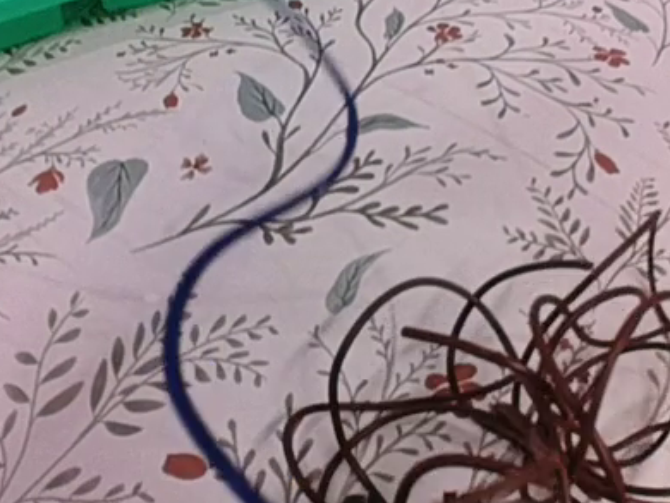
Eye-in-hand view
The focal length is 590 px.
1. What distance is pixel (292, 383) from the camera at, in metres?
~0.131 metres
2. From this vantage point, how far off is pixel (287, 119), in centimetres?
~19.2 centimetres
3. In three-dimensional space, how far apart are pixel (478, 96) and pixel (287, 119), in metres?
~0.070 metres
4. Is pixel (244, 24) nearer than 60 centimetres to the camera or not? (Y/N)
Y
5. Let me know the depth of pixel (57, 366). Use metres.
~0.132 metres
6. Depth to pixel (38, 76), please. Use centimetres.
~21.1 centimetres
